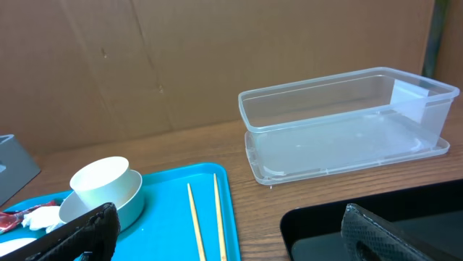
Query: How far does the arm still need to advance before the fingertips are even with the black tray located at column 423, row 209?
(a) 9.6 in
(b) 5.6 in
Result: (b) 5.6 in
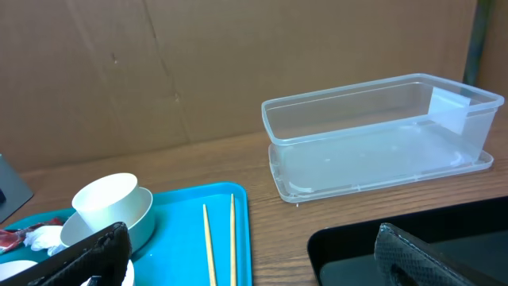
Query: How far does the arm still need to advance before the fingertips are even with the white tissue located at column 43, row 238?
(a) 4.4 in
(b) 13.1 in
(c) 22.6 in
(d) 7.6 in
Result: (d) 7.6 in
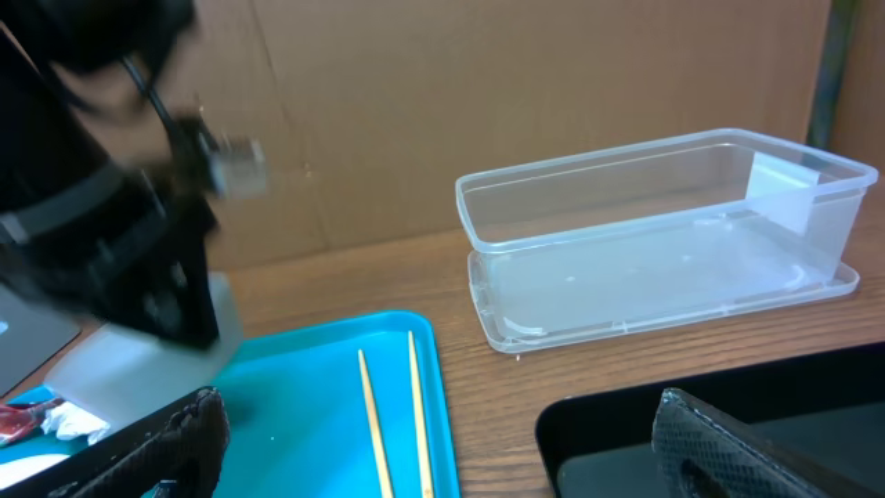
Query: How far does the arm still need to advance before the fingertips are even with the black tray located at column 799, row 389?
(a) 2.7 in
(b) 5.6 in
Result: (b) 5.6 in
